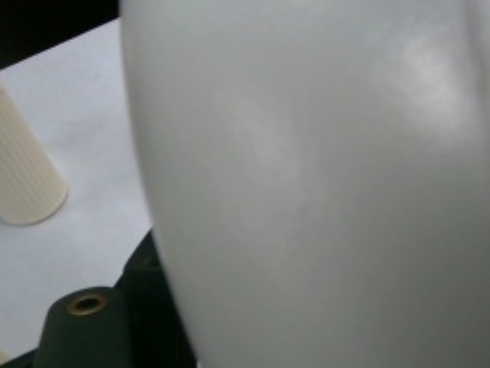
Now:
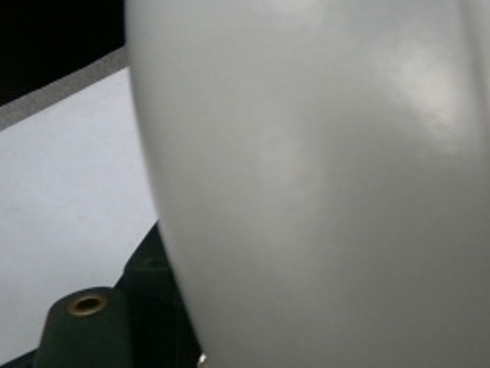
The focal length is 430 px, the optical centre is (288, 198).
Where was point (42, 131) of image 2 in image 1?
[111, 33]
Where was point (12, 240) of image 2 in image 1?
[96, 93]
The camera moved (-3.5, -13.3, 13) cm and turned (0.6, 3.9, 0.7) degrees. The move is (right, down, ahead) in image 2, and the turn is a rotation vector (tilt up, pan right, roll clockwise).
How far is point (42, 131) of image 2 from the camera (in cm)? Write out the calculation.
Match in image 1: (111, 33)
Lens distortion: small
Without the rotation = (111, 33) rotated by (-0.6, -3.9, -0.7) degrees = (74, 35)
Parallax in y = 35 - 131 = -96 px
Pixels from centre = 35 - 198 = -163 px
Depth = (focal length * move down - pixels from centre * move ahead) / parallax = (430 * (-13.3) - (-163) * 13) / (-96) = (-5719 - (-2119)) / (-96) = -3600 / (-96) = 37.5 cm
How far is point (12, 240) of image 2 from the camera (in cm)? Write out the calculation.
Match in image 1: (96, 93)
Lens distortion: small
Without the rotation = (96, 93) rotated by (-0.6, -3.9, -0.7) degrees = (59, 97)
Parallax in y = 97 - 240 = -143 px
Pixels from centre = 97 - 198 = -101 px
Depth = (focal length * move down - pixels from centre * move ahead) / parallax = (430 * (-13.3) - (-101) * 13) / (-143) = (-5719 - (-1313)) / (-143) = -4406 / (-143) = 30.8 cm
